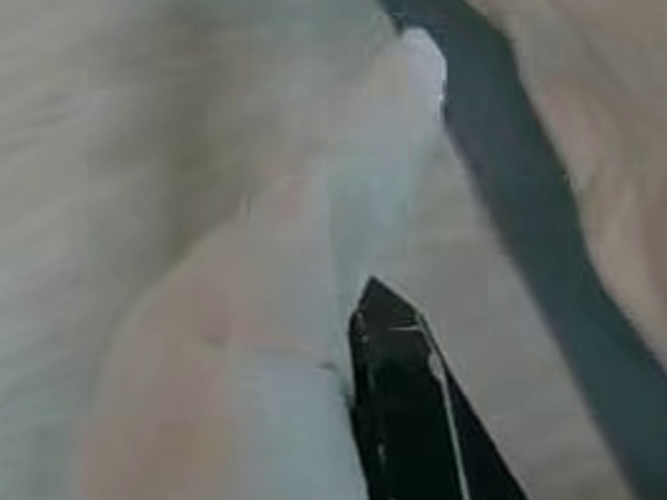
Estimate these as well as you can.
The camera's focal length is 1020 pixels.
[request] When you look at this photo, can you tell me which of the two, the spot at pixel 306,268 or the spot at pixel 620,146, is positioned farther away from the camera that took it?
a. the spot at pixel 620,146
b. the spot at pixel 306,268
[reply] a
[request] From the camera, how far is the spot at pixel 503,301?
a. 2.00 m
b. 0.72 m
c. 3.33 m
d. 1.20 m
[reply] b
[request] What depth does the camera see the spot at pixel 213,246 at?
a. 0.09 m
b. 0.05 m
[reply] a
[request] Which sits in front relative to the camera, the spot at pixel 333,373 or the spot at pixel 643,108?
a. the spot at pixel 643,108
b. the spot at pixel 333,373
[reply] b
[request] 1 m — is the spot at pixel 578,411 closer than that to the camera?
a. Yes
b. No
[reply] a
